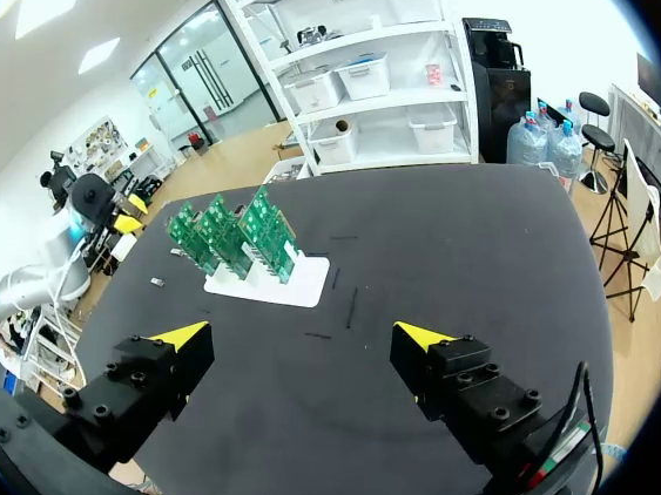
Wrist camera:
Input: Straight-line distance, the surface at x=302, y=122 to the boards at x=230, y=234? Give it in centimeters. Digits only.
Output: 135.9
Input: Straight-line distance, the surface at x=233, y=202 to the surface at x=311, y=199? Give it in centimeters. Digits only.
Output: 23.6
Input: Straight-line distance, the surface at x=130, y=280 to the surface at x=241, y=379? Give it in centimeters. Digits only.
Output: 51.3
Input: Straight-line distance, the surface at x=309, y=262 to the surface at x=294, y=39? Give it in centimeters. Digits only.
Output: 154.7
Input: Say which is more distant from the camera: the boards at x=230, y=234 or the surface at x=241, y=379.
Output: boards at x=230, y=234
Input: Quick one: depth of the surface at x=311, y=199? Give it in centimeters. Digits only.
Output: 48.1
